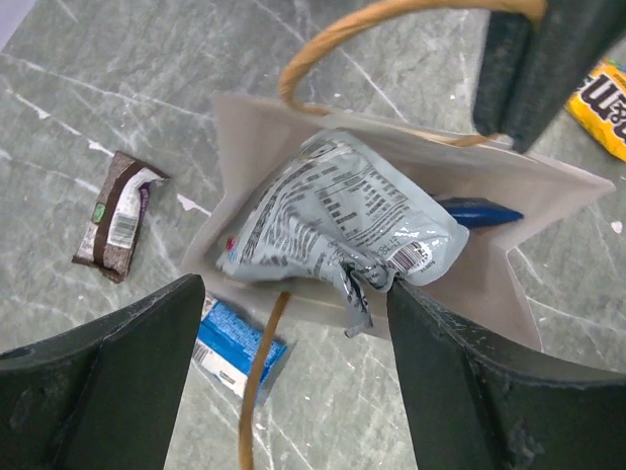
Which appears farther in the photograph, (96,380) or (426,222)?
(426,222)

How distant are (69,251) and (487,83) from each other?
413 millimetres

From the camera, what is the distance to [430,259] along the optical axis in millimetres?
148

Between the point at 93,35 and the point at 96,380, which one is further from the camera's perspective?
the point at 93,35

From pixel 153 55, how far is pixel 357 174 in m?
0.349

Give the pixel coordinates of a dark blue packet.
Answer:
(477, 212)

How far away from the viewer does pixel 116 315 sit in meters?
0.100

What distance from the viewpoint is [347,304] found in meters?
0.140

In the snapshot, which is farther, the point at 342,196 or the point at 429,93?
the point at 429,93

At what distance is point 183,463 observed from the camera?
344 millimetres

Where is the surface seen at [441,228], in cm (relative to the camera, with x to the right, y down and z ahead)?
(4.9, -0.2, 15.0)

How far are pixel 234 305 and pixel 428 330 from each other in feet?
0.924

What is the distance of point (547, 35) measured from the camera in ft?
0.244

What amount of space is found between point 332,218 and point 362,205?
0.54 inches

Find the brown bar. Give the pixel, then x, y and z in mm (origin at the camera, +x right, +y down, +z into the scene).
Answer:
[116,216], at (-180, -17, 360)

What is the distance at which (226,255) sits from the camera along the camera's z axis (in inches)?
6.83

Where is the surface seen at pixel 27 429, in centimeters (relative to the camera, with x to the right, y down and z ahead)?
(-4.6, 3.1, 6.2)

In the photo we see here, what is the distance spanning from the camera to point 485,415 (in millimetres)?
73

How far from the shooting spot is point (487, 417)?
0.073 meters

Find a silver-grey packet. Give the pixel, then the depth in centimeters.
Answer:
(331, 210), 15.9 centimeters
